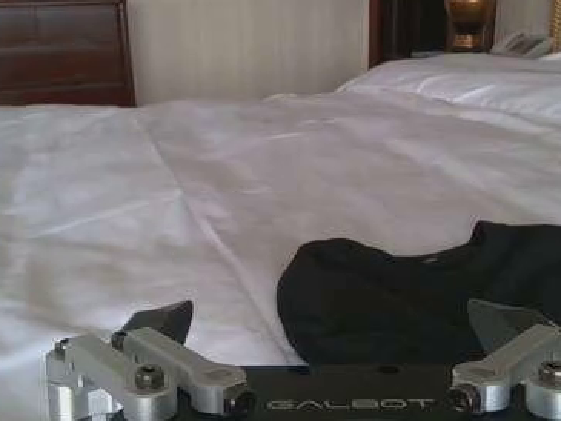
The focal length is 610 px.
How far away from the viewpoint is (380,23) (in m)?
3.659

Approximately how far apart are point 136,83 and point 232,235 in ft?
9.604

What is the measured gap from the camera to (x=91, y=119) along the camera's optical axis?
1.246 meters

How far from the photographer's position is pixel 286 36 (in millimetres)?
3609

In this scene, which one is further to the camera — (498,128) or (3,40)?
(3,40)

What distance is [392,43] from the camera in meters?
3.718

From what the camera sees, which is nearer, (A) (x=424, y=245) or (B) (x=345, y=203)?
(A) (x=424, y=245)

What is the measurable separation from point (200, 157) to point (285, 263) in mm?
410

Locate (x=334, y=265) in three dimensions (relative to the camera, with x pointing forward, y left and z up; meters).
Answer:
(0.552, -0.049, -0.049)

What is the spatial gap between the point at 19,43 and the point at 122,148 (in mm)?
1991

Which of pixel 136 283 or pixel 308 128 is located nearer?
pixel 136 283

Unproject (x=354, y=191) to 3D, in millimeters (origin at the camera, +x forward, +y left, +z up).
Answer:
(799, -98, 26)

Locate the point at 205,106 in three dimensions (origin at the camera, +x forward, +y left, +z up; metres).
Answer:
(1.331, 0.165, 0.229)

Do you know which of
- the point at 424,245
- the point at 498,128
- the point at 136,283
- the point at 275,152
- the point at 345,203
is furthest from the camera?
the point at 498,128

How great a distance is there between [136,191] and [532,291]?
499 mm

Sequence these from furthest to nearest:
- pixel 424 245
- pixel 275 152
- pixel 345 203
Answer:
pixel 275 152
pixel 345 203
pixel 424 245

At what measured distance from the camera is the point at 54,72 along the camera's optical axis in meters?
2.761

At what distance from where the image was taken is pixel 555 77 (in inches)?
49.79

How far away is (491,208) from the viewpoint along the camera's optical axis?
0.734 metres

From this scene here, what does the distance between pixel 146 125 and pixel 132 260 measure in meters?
0.615

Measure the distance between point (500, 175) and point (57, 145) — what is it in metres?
0.746

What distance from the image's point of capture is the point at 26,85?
2736 millimetres

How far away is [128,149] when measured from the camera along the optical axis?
99.3 cm
